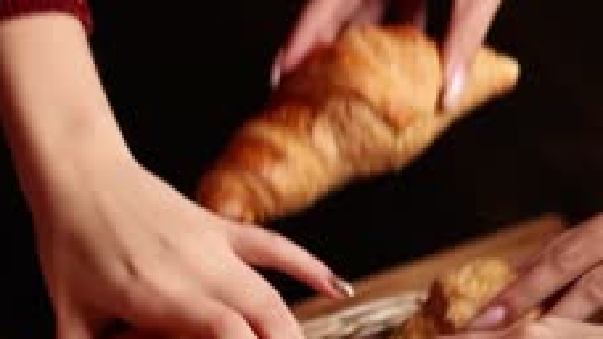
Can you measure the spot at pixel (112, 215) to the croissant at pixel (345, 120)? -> Approximately 4.4 inches.
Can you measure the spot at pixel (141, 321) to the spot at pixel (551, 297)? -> Approximately 7.2 inches.
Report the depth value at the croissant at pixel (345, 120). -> Approximately 35.2 inches.
